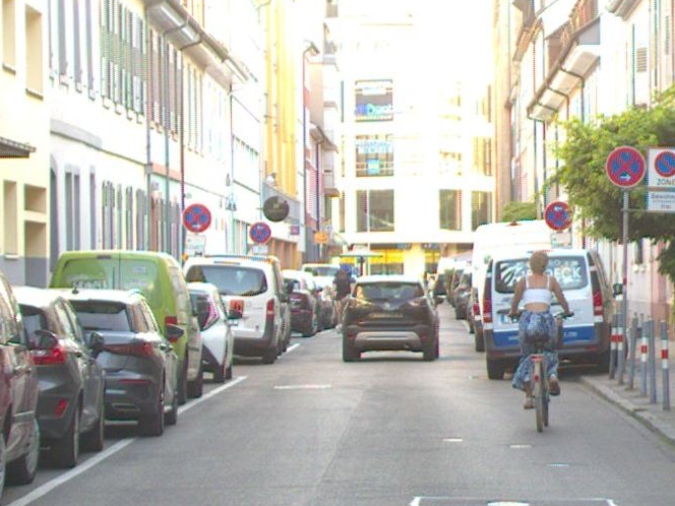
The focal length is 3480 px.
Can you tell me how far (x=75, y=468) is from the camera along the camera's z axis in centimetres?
2804

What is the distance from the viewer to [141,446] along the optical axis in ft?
102

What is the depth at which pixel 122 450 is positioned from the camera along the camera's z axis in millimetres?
30922

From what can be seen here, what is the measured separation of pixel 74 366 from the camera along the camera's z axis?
28369 millimetres

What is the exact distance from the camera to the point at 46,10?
55.2 metres

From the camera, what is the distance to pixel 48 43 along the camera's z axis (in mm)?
55271

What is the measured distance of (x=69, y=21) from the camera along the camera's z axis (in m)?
58.7
